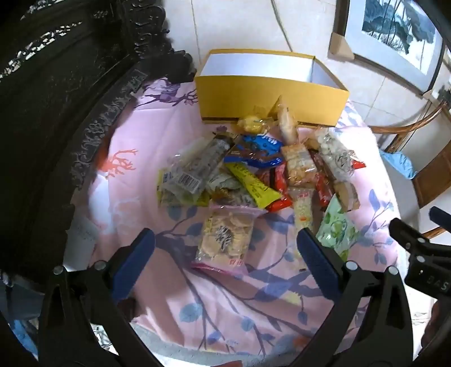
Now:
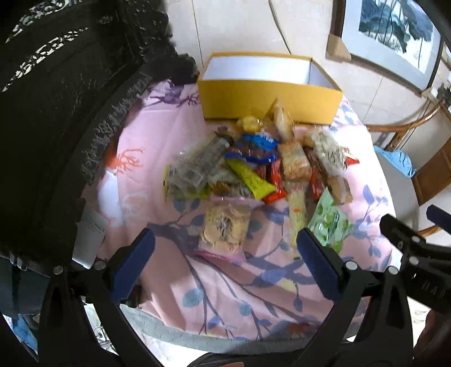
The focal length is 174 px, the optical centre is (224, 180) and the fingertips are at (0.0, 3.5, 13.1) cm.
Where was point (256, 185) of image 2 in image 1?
[259, 192]
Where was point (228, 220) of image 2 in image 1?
[228, 230]
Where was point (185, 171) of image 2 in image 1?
[181, 175]
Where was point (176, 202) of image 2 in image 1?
[171, 209]
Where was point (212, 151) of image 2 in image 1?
[210, 153]
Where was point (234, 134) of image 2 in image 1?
[234, 135]
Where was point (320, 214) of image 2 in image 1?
[327, 223]
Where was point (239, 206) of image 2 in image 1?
[240, 215]
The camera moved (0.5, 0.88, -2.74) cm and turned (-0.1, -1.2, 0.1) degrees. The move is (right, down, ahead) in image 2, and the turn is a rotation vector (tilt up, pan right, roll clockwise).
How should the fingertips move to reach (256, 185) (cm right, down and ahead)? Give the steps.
In image 1: (259, 192)
Lens distortion: small
Without the rotation = (259, 192) rotated by (0.1, 1.2, -0.1) degrees = (263, 192)
Disparity in x = 263 - 256 = 7 px, too small to triangulate
Estimated depth ≈ 26.8 cm
Right of the camera = (x - centre x) × depth / focal length = (256 - 224) × 26.8 / 174 = 4.9 cm
Down from the camera = (y - centre y) × depth / focal length = (185 - 180) × 26.8 / 174 = 0.8 cm
Offset = (right, down, depth) - fingertips = (4.9, 0.8, 26.8) - (0.0, 3.5, 13.1) = (4.9, -2.7, 13.7) cm
Between the fingers? no
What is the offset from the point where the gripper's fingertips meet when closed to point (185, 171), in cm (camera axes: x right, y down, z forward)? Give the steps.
In image 1: (181, 175)
Lens distortion: small
Without the rotation = (181, 175) rotated by (0.1, 1.2, -0.1) degrees = (185, 175)
Disparity in y = 175 - 171 = 4 px, too small to triangulate
Estimated depth ≈ 29.5 cm
Right of the camera ≈ -6.8 cm
Down from the camera ≈ -1.6 cm
Offset = (right, down, depth) - fingertips = (-6.8, -1.6, 29.5) - (0.0, 3.5, 13.1) = (-6.8, -5.1, 16.4) cm
Between the fingers? no
